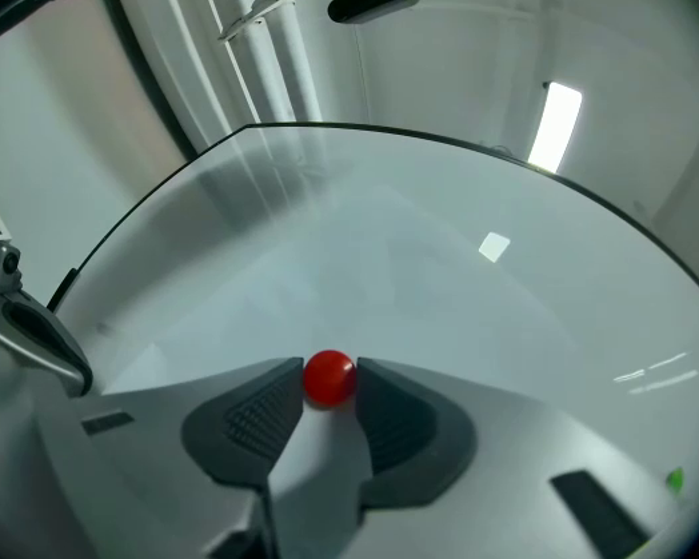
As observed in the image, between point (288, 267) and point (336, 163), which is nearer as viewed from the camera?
point (288, 267)

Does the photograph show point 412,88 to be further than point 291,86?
Yes

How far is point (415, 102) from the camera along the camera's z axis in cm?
129.8

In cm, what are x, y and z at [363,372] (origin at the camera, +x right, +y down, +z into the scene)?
(0.8, 4.8, 10.0)

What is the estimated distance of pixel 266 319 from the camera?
5.21 inches

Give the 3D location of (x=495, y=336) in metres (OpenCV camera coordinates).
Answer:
(0.089, 0.036, 0.109)

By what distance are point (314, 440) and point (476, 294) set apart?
5.17 inches

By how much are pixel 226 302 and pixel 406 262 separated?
142 millimetres

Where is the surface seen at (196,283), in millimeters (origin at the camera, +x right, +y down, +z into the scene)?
(-140, 6, 156)

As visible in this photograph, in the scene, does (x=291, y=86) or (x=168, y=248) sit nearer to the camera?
(x=168, y=248)

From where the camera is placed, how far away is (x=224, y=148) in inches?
13.17

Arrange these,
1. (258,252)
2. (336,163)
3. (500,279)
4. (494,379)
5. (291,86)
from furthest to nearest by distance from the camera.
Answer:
(291,86)
(336,163)
(258,252)
(500,279)
(494,379)

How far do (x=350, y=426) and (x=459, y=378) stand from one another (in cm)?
6.4

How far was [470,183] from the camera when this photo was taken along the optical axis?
184 mm

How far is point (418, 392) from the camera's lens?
0.228 ft

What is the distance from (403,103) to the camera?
134.8 cm

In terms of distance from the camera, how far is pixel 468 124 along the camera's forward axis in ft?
4.137

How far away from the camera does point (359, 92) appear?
132.4cm

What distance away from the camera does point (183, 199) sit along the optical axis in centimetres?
24.4

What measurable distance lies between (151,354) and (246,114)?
3.550 ft

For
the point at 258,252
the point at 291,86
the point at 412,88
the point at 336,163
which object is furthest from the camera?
the point at 412,88

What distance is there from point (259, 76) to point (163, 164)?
0.758 meters

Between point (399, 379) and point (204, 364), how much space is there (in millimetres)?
128
